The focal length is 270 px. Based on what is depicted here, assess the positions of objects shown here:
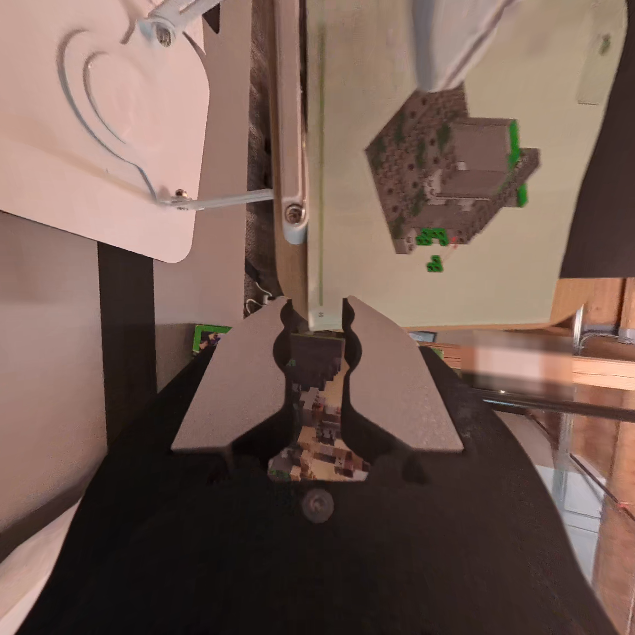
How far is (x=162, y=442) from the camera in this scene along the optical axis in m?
0.06

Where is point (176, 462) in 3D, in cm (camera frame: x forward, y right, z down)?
(6.0, -3.2, 3.3)

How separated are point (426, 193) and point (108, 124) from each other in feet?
0.79

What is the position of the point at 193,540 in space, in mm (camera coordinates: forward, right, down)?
(45, -21, 38)

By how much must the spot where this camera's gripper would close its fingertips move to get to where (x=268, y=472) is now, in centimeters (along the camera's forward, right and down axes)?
(12.9, -5.0, 16.7)

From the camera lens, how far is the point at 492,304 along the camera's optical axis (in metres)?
0.18

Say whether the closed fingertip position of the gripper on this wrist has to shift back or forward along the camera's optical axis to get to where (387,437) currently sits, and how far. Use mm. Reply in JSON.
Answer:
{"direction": "back", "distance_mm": 79}

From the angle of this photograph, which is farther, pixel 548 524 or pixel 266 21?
pixel 266 21

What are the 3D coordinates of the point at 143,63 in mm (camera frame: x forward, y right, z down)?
(228, -149, -217)

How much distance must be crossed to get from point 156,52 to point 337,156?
0.760 feet

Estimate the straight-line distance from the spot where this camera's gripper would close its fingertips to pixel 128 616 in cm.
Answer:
12.1

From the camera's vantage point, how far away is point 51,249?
0.18 metres

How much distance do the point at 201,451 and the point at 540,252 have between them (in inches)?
8.82

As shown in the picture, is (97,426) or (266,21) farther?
(97,426)

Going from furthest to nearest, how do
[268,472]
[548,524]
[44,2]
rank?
[268,472] > [44,2] > [548,524]

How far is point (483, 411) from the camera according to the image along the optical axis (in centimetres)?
7.2

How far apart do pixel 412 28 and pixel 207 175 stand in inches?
12.24

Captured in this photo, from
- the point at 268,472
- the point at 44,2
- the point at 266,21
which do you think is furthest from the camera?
the point at 268,472

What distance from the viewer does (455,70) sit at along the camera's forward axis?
0.229 ft

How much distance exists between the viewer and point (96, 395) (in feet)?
0.72

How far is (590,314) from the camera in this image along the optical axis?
3491mm

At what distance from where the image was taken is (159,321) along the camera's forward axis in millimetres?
268

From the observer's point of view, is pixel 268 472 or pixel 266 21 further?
pixel 268 472

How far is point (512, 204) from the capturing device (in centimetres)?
16.8

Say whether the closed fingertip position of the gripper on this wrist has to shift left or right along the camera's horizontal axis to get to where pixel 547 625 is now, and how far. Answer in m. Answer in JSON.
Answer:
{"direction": "right", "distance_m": 0.032}

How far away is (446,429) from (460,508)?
2.0 cm

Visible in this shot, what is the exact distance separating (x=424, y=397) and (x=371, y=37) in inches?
7.10
